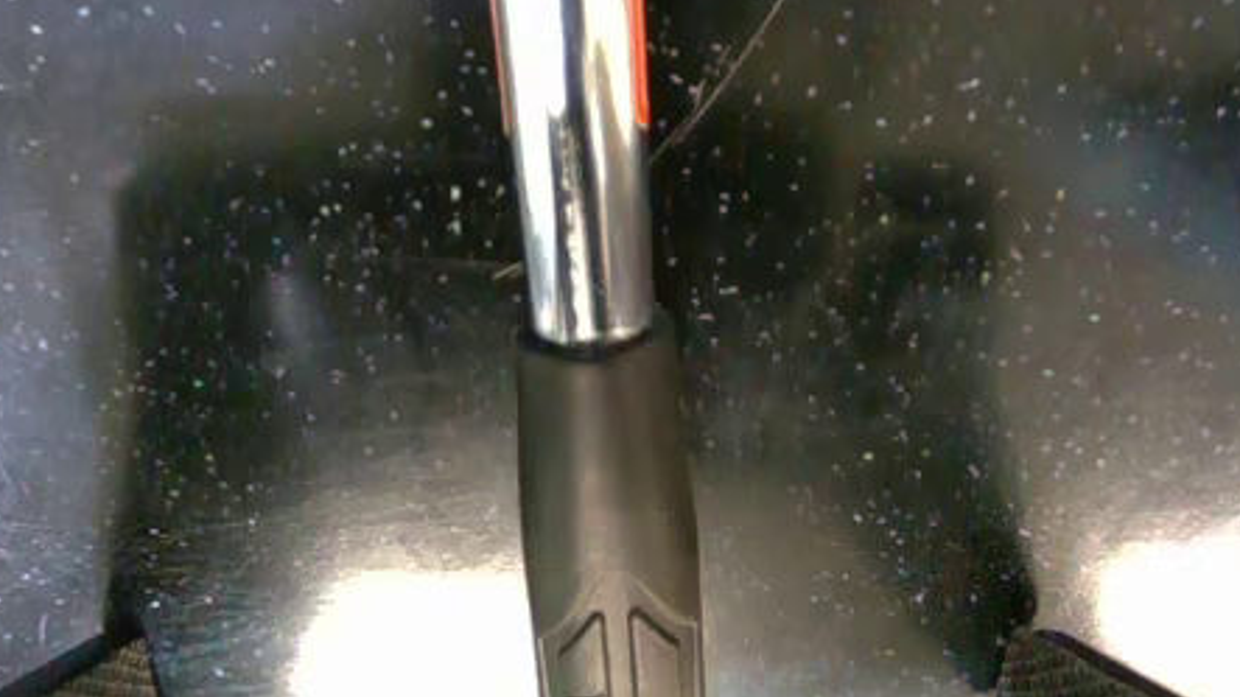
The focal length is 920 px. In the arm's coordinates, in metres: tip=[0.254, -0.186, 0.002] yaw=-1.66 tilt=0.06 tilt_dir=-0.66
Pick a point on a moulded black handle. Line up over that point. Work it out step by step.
Moulded black handle: pixel (611, 586)
Spot straight below the gripper: (581, 648)
Gap right in the image ≈ 0.002 m
Gap up in the image ≈ 0.019 m
Image right, in the arm's axes = (cos(yaw), sin(yaw)) = (cos(-1.66), sin(-1.66)) = (-0.089, -0.996)
Image up, in the arm's axes = (-sin(yaw), cos(yaw)) = (0.996, -0.089)
Move = gap right × image right + gap up × image up = 0.002 × (-0.089, -0.996) + 0.019 × (0.996, -0.089) = (0.019, -0.004) m
Goal = tip + move = (0.254, -0.186) + (0.019, -0.004) = (0.273, -0.190) m
Distance to move = √(0.019² + (-0.004)²) = 0.019 m
Lined up already (within 0.02 m)? 0.019 < 0.02, so yes
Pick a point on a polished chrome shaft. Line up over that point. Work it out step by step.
Polished chrome shaft: pixel (572, 110)
Spot straight below the gripper: (581, 648)
Gap right in the image ≈ -0.001 m
Gap up in the image ≈ 0.058 m
Image right, in the arm's axes = (cos(yaw), sin(yaw)) = (cos(-1.66), sin(-1.66)) = (-0.089, -0.996)
Image up, in the arm's axes = (-sin(yaw), cos(yaw)) = (0.996, -0.089)
Move = gap right × image right + gap up × image up = -0.001 × (-0.089, -0.996) + 0.058 × (0.996, -0.089) = (0.058, -0.004) m
Goal = tip + move = (0.254, -0.186) + (0.058, -0.004) = (0.312, -0.190) m
Distance to move = √(0.058² + (-0.004)²) = 0.058 m
Lined up already (within 0.02 m)? 0.058 ≥ 0.02, so no
